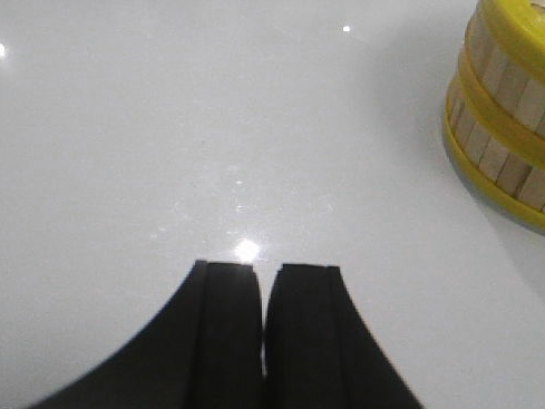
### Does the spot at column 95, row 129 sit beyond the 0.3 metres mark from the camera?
Yes.

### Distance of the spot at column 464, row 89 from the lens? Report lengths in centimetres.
About 40.6 centimetres.

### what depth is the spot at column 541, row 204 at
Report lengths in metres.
About 0.383 metres.

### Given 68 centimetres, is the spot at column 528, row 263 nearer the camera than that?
Yes.

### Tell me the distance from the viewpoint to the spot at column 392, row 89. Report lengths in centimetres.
About 49.1 centimetres.

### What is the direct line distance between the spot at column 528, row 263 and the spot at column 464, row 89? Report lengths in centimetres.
About 13.2 centimetres.

